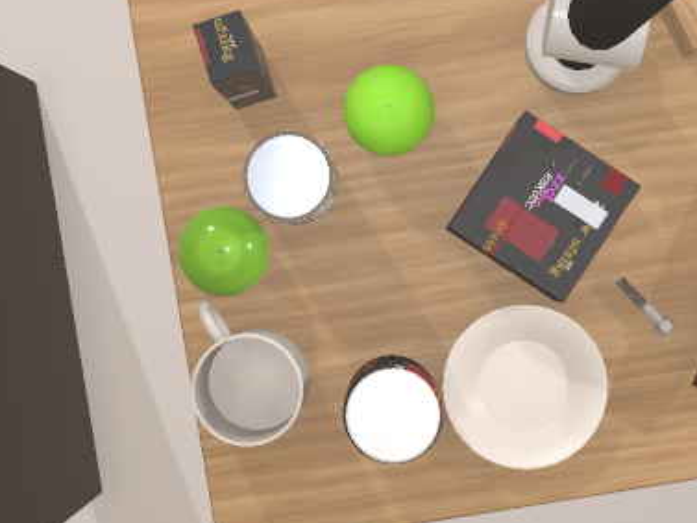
| depth reading for the jar at (392, 409) | 1.20 m |
| real distance the mug at (248, 383) to the jar at (392, 409) | 0.18 m |
| the mug at (248, 383) vs pixel (95, 268) closest | The mug at (248, 383) |
| depth of the box at (542, 207) | 1.25 m |
| pixel (17, 348) distance to camera | 1.71 m |
| distance between pixel (322, 292) and the box at (542, 207) | 0.21 m |
| pixel (204, 244) camera distance | 1.27 m |
